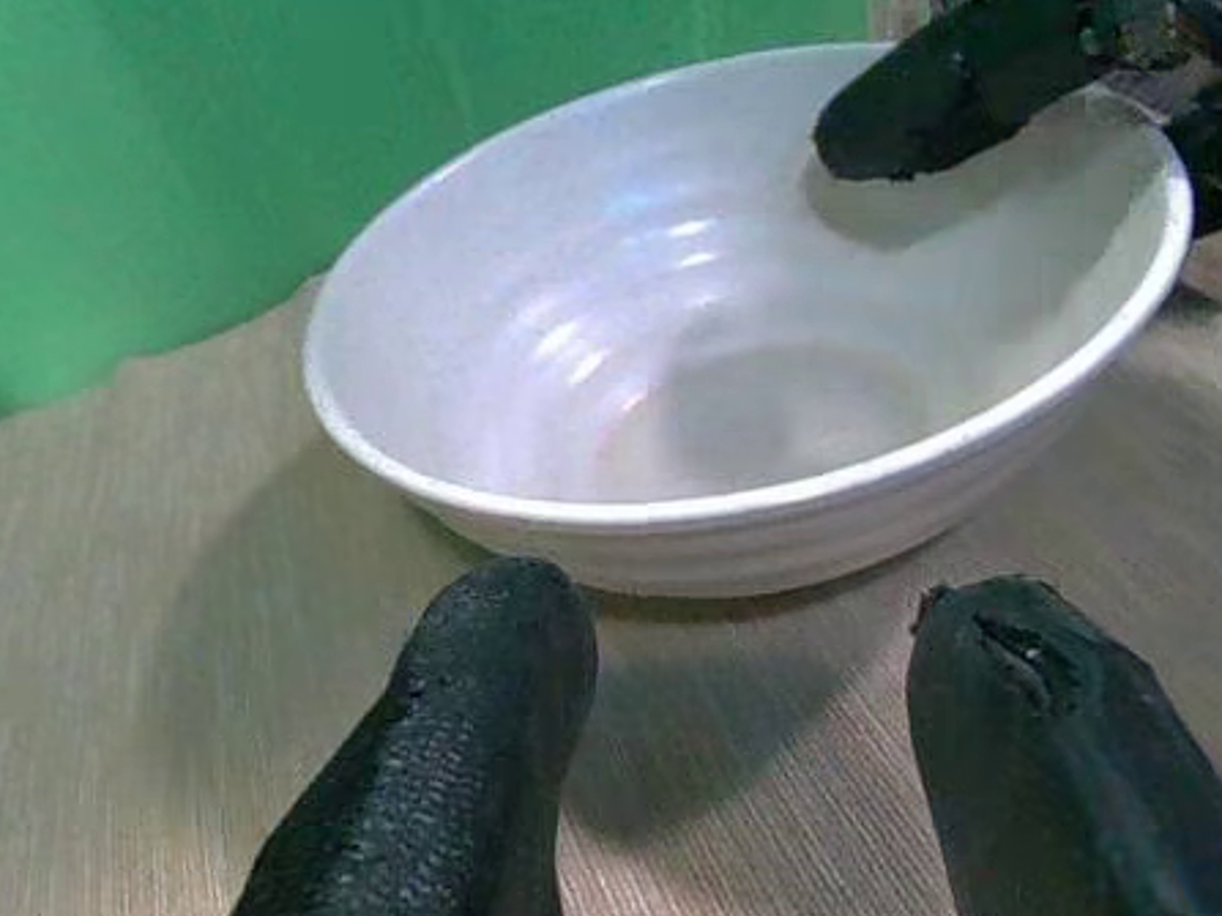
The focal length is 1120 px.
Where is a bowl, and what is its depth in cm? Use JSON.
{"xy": [703, 386], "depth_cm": 27.6}
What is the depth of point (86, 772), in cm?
24.1
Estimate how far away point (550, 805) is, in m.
0.08
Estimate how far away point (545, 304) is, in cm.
27.4
